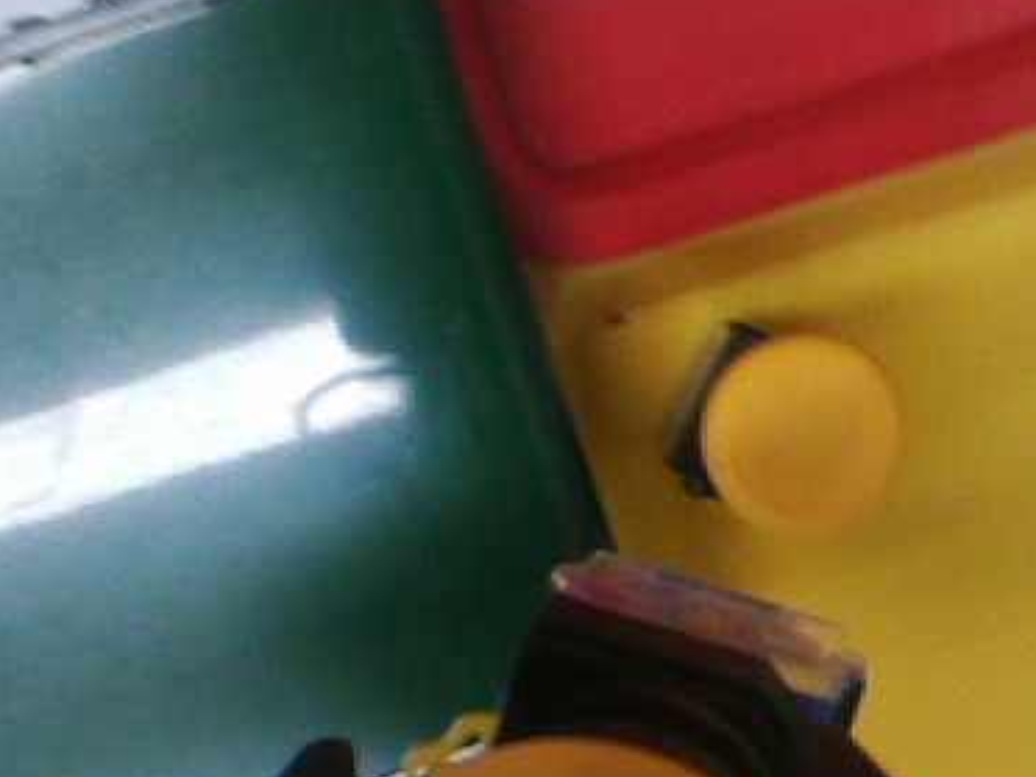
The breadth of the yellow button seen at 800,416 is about 1.5 inches.
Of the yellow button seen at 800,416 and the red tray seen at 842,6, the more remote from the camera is the red tray.
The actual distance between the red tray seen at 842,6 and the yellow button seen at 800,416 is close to 4.8 inches.
